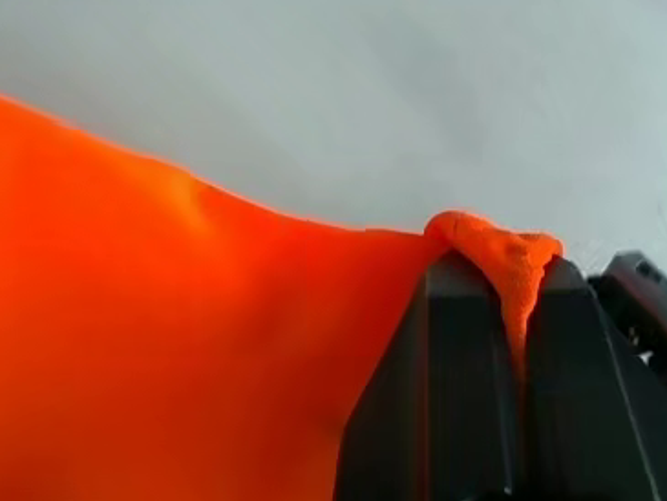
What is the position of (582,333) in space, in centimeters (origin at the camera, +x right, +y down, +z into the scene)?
(2.5, 0.8, 7.0)

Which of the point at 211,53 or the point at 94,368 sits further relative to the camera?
the point at 211,53

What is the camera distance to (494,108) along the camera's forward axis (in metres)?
0.296

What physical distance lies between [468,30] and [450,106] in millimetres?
59

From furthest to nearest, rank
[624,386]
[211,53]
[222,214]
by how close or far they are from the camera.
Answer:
1. [211,53]
2. [222,214]
3. [624,386]

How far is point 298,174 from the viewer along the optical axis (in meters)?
0.214

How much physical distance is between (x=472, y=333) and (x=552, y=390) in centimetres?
1.0

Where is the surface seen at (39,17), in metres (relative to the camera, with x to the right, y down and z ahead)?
(-0.075, -0.060, 0.192)

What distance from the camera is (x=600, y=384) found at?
0.064 metres

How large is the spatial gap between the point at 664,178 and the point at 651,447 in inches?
13.41

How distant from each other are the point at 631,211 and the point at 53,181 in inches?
10.02

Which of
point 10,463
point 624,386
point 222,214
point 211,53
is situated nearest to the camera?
point 624,386

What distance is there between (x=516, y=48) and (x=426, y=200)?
0.440ft

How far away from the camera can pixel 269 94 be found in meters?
0.226

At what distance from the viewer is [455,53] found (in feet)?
0.983

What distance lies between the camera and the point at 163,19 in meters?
0.216

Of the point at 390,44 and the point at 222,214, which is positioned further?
the point at 390,44

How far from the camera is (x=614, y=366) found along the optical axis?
0.066m

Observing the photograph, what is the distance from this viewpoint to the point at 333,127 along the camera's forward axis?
0.772 ft

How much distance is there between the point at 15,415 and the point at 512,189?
0.634 feet

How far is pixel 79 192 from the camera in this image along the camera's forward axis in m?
0.162

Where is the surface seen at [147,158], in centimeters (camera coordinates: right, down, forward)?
(-4.4, -2.2, 17.7)
